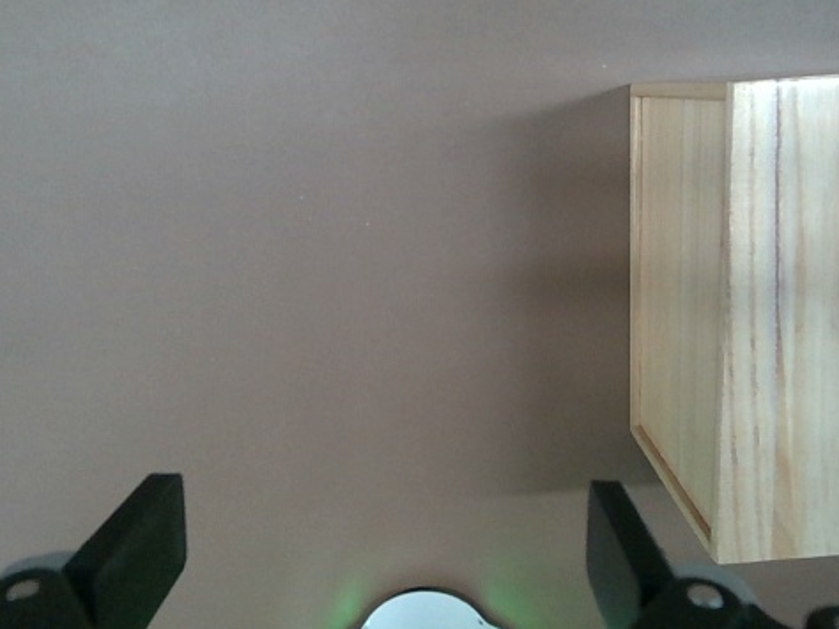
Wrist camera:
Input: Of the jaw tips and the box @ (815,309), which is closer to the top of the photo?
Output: the box @ (815,309)
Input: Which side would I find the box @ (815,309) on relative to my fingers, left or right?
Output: right
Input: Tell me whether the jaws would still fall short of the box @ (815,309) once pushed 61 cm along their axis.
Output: no
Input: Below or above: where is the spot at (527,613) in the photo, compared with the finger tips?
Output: below
